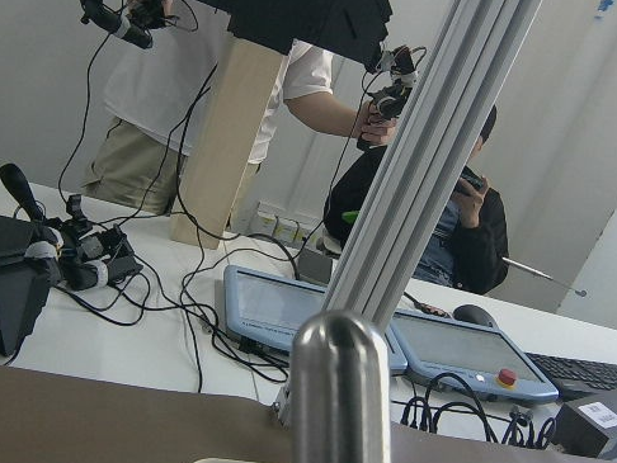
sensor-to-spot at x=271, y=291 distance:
1018 mm
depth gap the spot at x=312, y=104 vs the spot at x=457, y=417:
578 mm
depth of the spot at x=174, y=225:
1118 mm
